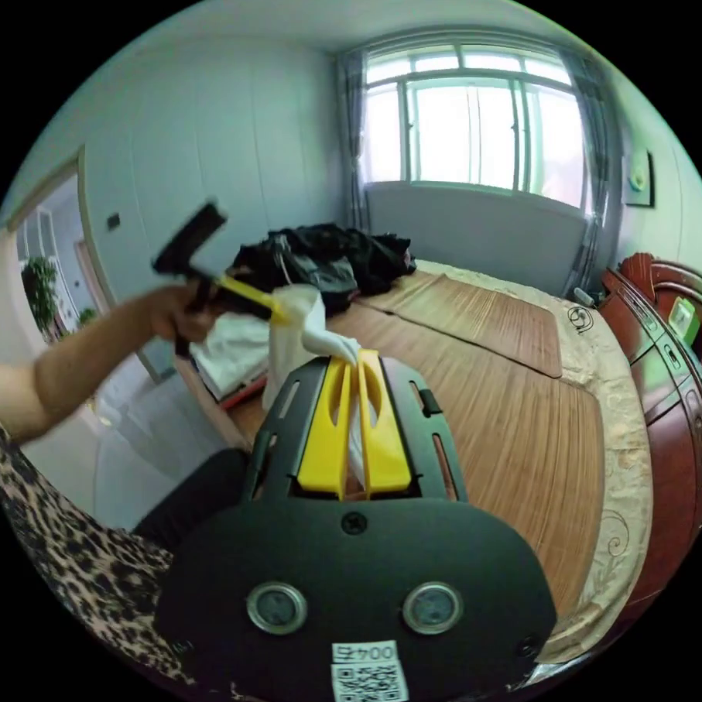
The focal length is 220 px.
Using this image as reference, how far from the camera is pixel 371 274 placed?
1302 millimetres

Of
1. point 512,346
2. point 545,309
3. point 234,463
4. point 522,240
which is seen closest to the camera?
point 234,463

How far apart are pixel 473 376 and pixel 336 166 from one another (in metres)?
3.21

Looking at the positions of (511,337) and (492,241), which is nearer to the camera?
(511,337)

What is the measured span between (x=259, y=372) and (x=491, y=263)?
100.22 inches

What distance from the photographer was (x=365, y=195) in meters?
2.62

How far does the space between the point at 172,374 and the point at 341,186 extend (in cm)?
323.0

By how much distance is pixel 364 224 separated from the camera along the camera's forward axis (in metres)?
2.84

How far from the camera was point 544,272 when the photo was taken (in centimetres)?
167.1

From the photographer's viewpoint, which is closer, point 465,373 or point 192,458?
point 465,373

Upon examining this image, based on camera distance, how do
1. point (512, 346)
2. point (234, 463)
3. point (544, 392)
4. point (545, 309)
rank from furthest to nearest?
1. point (545, 309)
2. point (512, 346)
3. point (544, 392)
4. point (234, 463)

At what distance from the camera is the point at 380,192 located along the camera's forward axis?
2485mm

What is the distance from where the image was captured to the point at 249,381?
0.69m

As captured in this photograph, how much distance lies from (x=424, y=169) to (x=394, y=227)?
90.4 cm

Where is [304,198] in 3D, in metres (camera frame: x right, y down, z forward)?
(-0.596, -1.919, 2.335)

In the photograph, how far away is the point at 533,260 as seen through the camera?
1.70 metres

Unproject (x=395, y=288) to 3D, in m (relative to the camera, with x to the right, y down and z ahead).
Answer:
(0.285, -0.411, 1.368)

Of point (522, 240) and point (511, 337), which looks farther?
point (522, 240)

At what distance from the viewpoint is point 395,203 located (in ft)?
8.00

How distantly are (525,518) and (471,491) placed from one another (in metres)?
0.17

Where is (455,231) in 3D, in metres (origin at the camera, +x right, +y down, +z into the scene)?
(1.194, -1.404, 2.135)

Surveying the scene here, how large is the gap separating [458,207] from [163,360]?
359.5 cm

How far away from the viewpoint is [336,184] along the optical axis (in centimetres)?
255.5
